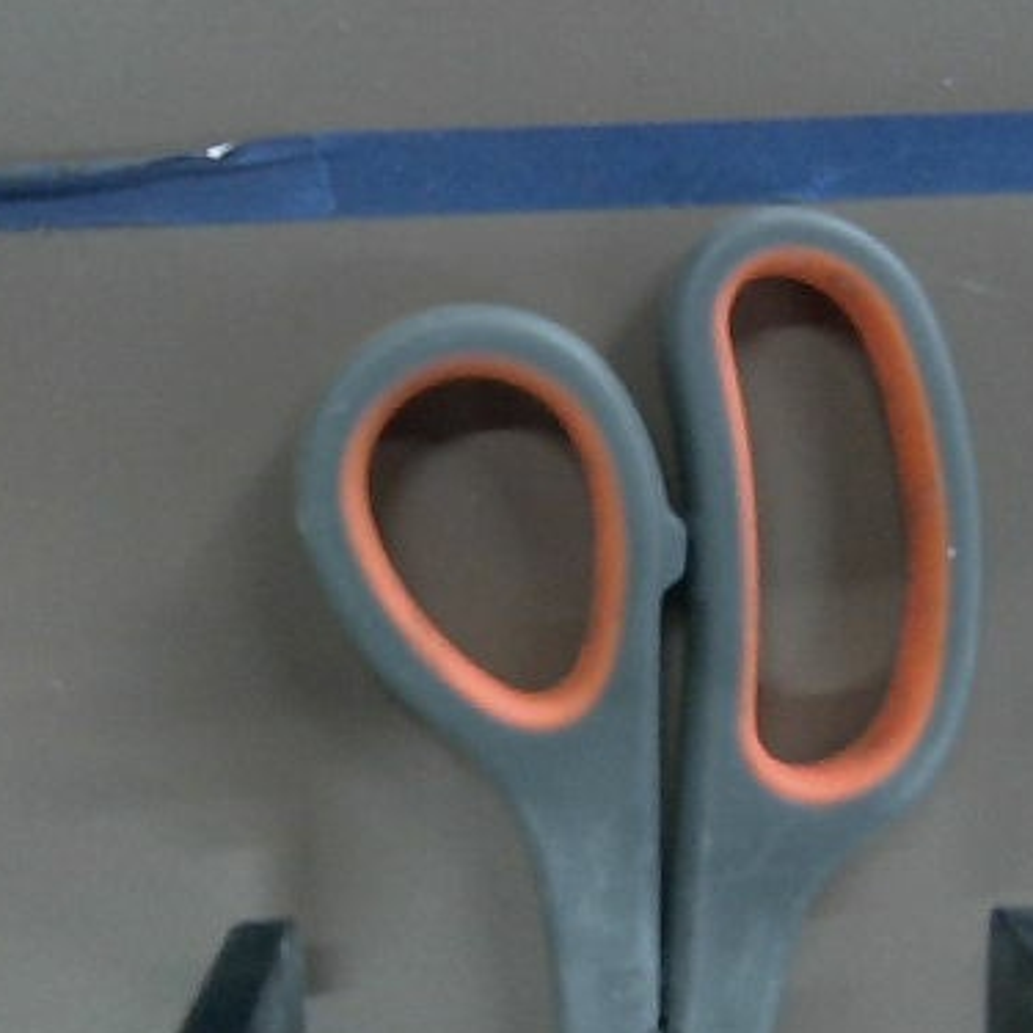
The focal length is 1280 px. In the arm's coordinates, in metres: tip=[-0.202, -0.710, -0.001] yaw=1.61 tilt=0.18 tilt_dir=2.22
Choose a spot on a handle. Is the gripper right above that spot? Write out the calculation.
Handle: at (767, 825)
Where the gripper would land: (638, 961)
Offset right in the image ≈ 0.013 m
Offset up in the image ≈ 0.020 m
Image right, in the arm's axes = (cos(yaw), sin(yaw)) = (cos(1.61), sin(1.61)) = (-0.039, 0.999)
Image up, in the arm's axes = (-sin(yaw), cos(yaw)) = (-0.999, -0.039)
Move = offset right × image right + offset up × image up = 0.013 × (-0.039, 0.999) + 0.020 × (-0.999, -0.039) = (-0.020, 0.012) m
Target = tip + move = (-0.202, -0.710) + (-0.020, 0.012) = (-0.222, -0.698) m
Distance to move = √((-0.020)² + 0.012²) = 0.023 m
Lined up (within 0.02 m)? 0.023 ≥ 0.02, so no
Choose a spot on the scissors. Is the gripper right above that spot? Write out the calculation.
Scissors: at (676, 915)
Where the gripper would land: (638, 961)
Offset right in the image ≈ 0.002 m
Offset up in the image ≈ 0.009 m
Image right, in the arm's axes = (cos(yaw), sin(yaw)) = (cos(1.61), sin(1.61)) = (-0.039, 0.999)
Image up, in the arm's axes = (-sin(yaw), cos(yaw)) = (-0.999, -0.039)
Move = offset right × image right + offset up × image up = 0.002 × (-0.039, 0.999) + 0.009 × (-0.999, -0.039) = (-0.009, 0.002) m
Target = tip + move = (-0.202, -0.710) + (-0.009, 0.002) = (-0.211, -0.708) m
Distance to move = √((-0.009)² + 0.002²) = 0.009 m
Lined up (within 0.02 m)? 0.009 < 0.02, so yes
